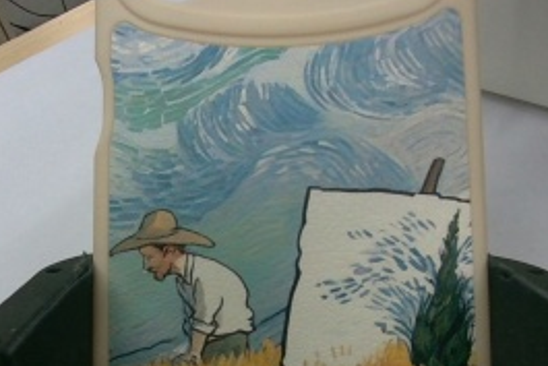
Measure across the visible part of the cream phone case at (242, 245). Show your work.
True span ≈ 7.2 cm
Edges: (96, 245), (484, 245)
Apparent span = 484 - 96 = 388 px
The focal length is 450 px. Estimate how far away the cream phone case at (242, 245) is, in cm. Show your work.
Distance = focal length * true span / apparent span = 450 * 7.2 / 388 = 8.4 cm
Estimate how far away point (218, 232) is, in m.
0.082
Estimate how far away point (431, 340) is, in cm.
8.0
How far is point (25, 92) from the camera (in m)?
0.343
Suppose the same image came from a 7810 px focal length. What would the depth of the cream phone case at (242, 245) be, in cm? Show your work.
Distance = focal length * true span / apparent span = 7810 * 7.2 / 388 = 144.9 cm
